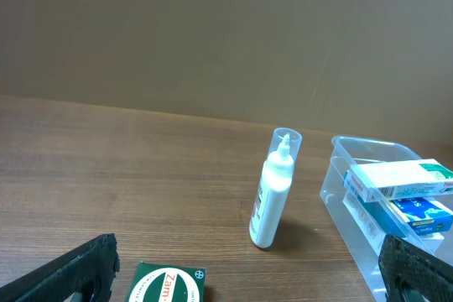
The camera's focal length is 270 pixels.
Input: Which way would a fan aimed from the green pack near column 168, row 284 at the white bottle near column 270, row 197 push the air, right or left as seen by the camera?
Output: right
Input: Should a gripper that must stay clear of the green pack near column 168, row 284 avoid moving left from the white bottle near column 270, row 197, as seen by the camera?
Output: yes
